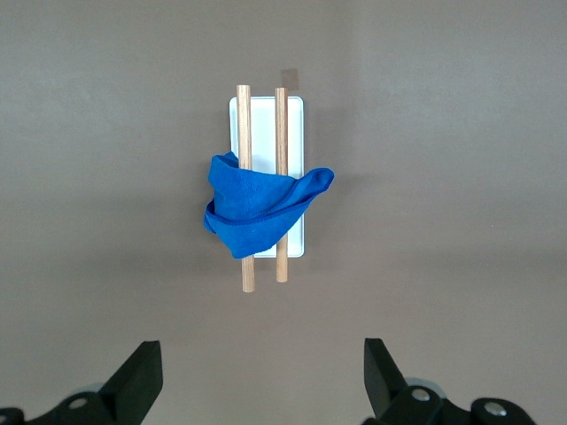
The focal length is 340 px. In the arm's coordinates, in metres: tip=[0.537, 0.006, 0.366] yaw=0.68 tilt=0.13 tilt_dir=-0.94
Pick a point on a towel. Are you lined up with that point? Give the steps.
Towel: pixel (254, 207)
Where the gripper would land: (278, 225)
Gap right in the image ≈ -0.027 m
Gap up in the image ≈ 0.021 m
Image right, in the arm's axes = (cos(yaw), sin(yaw)) = (cos(0.68), sin(0.68)) = (0.778, 0.629)
Image up, in the arm's axes = (-sin(yaw), cos(yaw)) = (-0.629, 0.778)
Move = gap right × image right + gap up × image up = -0.027 × (0.778, 0.629) + 0.021 × (-0.629, 0.778) = (-0.034, -0.001) m
New position = tip + move = (0.537, 0.006) + (-0.034, -0.001) = (0.503, 0.005) m
Length of the move = √((-0.034)² + (-0.001)²) = 0.034 m
Lined up (within 0.02 m)? 0.034 ≥ 0.02, so no
